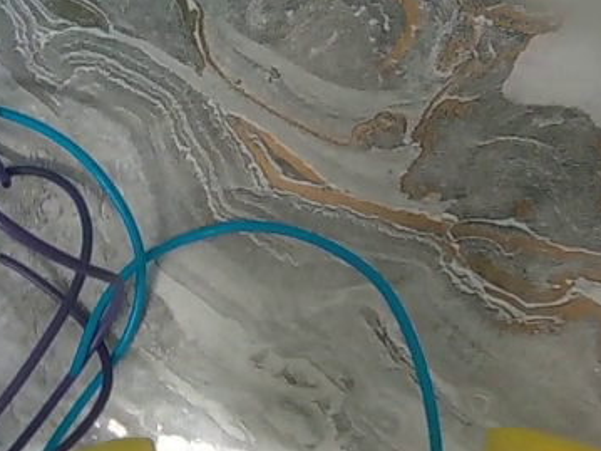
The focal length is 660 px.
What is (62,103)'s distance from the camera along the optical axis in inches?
5.06

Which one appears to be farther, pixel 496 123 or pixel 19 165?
pixel 19 165

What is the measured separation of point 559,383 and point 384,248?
0.037 m

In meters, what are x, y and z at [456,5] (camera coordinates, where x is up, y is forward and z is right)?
(0.038, 0.111, 0.027)

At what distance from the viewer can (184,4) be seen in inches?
4.80

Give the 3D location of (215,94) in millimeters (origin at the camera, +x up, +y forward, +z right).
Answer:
(24, 121, -16)

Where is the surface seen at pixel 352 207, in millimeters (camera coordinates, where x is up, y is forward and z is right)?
(3, 116, 9)

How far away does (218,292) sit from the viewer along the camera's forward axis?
12.3 cm

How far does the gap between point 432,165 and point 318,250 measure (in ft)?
0.083

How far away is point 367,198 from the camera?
0.116 meters

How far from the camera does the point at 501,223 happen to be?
111mm

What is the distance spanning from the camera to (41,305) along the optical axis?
0.131m

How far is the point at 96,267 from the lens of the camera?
12.7 centimetres

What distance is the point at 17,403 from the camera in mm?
134

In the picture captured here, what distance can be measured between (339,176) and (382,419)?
44 millimetres

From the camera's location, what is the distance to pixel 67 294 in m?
0.128

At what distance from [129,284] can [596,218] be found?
8.5cm

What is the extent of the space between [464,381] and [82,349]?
70mm

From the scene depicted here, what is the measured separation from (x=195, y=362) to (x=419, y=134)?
0.059 metres

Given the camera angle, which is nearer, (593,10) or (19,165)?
(593,10)

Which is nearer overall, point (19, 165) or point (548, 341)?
point (548, 341)
